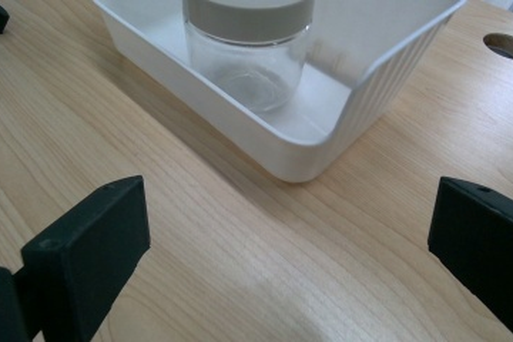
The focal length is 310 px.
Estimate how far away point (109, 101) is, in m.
0.238
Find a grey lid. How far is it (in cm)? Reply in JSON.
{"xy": [237, 20], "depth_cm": 15.9}
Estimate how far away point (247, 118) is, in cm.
17.0
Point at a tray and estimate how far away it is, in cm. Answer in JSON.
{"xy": [372, 34], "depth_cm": 23.4}
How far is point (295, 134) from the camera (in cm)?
22.7
